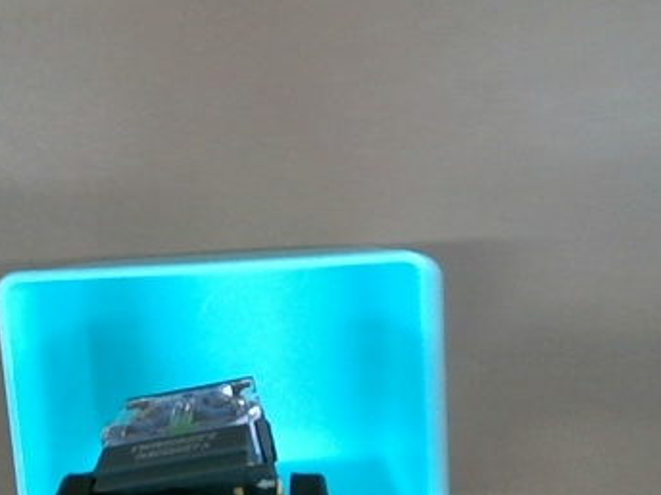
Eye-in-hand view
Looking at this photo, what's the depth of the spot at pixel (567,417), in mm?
322 mm
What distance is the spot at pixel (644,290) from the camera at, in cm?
31.6 cm
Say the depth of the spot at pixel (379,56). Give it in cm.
29.6 cm
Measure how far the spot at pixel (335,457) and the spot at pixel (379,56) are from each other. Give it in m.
0.166 m
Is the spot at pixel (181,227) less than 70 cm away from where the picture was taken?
Yes
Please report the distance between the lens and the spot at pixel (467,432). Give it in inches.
12.6 in
